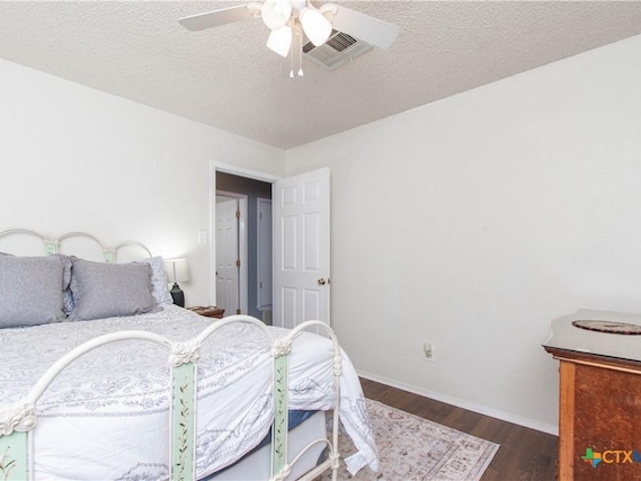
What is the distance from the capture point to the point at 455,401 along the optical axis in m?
2.60

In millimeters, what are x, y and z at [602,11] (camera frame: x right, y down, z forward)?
(1492, -1212, 1746)

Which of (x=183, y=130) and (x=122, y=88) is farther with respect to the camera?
(x=183, y=130)

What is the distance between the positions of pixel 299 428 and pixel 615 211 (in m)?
2.21

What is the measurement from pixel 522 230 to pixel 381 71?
58.9 inches

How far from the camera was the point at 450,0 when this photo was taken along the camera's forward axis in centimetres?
165

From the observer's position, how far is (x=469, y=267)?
256 centimetres

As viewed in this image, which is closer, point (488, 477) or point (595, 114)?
point (488, 477)

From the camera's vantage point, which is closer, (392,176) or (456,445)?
(456,445)

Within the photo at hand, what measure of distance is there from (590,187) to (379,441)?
209cm

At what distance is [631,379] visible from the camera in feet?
3.35

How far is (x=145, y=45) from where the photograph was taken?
196 cm

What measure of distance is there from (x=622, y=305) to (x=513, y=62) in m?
1.67

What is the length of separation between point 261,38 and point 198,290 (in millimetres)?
2174

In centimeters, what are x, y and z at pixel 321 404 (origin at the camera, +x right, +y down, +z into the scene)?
(0, 74, 146)

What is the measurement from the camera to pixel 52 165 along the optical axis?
2.26 meters

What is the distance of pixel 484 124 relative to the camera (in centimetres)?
250

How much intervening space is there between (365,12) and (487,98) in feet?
4.23

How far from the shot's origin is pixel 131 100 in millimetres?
2663

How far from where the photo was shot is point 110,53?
2.04m

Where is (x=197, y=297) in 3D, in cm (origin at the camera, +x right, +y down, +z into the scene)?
(-116, 54, 306)

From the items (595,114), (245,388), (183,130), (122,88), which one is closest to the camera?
(245,388)

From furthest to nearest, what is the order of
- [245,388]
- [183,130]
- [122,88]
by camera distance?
[183,130] > [122,88] > [245,388]
